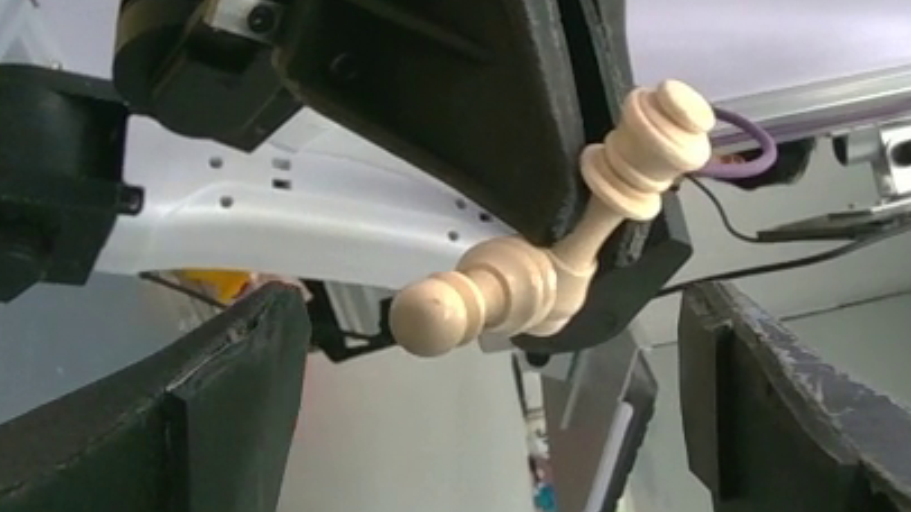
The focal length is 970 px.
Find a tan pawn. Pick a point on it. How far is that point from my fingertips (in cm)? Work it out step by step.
Where the fingertips would meet: pixel (504, 300), depth ≈ 14.8 cm
Tan pawn: pixel (510, 290), depth ≈ 14.6 cm
Forward = object depth - fingertip depth = 14.6 - 14.8 = -0.2 cm
Right of the fingertips ≈ 0.1 cm
Down from the fingertips ≈ -0.2 cm
Distance = √(forward² + right² + down²) = √((-0.2)² + 0.1² + (-0.2)²) = 0.3 cm
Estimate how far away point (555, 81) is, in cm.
16.2
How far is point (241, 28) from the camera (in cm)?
20.1
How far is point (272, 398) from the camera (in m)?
0.123
